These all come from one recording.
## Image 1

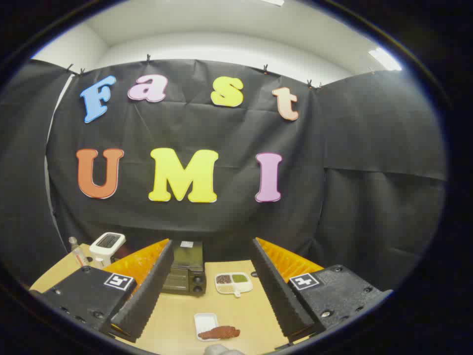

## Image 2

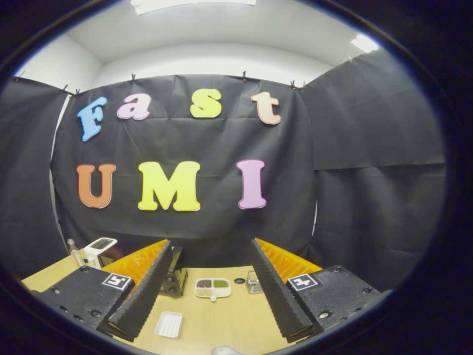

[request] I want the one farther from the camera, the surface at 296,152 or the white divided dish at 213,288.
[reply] surface at 296,152
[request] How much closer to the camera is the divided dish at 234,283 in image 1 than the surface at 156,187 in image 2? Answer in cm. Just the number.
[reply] 24
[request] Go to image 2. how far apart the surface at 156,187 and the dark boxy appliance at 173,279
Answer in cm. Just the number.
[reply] 57
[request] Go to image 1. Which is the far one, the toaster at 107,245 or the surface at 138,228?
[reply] surface at 138,228
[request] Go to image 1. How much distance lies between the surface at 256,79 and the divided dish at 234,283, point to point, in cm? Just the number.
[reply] 134
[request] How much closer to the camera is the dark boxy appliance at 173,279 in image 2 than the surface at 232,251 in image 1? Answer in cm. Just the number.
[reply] 43
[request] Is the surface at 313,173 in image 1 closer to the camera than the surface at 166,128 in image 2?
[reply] no
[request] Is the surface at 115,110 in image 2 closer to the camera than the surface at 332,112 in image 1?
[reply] yes
